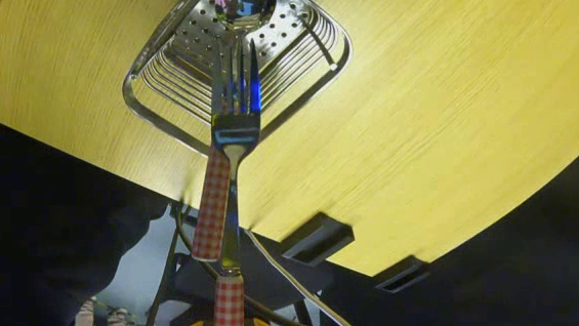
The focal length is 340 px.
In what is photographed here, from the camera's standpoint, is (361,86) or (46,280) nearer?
(361,86)

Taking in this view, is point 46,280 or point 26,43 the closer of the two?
point 26,43

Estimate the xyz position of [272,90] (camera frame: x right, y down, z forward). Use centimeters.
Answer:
(-1.2, -6.3, 25.1)

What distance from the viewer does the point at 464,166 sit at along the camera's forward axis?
0.31 metres

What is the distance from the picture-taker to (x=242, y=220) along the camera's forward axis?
0.35m

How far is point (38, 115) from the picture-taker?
255mm

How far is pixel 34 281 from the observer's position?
266 millimetres

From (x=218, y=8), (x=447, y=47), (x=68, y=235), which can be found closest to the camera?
(x=218, y=8)

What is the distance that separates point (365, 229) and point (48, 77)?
0.37m

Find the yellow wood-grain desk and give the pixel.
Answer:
[440, 70]

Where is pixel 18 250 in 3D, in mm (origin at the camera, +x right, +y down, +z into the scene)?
(-286, 102, 261)

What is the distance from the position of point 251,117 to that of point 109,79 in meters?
0.17

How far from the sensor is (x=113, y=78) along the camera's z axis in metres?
0.24

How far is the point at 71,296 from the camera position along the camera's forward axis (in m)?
0.32

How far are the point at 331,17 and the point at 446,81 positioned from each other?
0.11 metres

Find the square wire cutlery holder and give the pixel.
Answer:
(185, 67)

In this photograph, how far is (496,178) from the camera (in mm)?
321

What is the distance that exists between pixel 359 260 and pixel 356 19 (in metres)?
0.32

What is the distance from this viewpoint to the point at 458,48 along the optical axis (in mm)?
229
